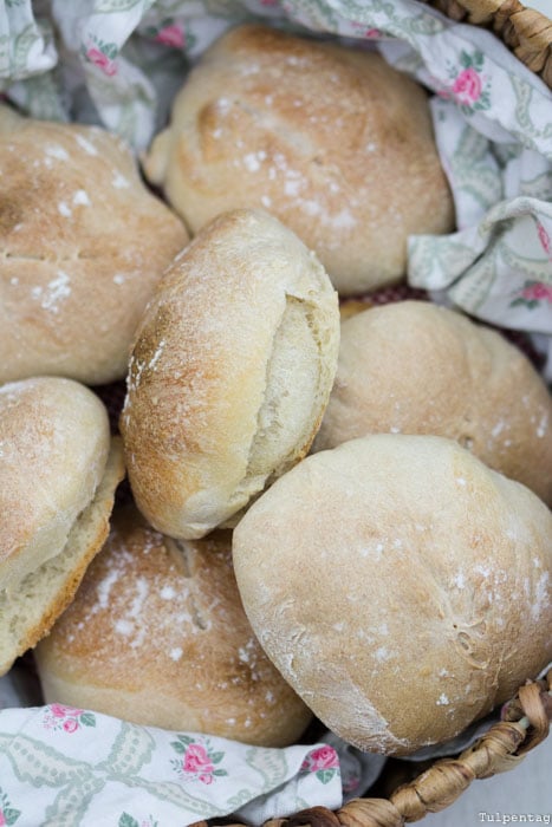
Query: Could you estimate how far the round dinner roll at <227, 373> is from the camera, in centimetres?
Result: 37.6 cm
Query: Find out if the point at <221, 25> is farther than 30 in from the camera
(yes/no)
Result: No
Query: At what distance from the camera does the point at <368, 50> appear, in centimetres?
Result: 46.9 cm
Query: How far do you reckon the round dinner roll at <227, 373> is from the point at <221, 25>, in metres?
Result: 0.157 m
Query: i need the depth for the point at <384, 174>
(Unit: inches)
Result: 17.8 in
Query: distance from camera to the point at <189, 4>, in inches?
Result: 18.0 in
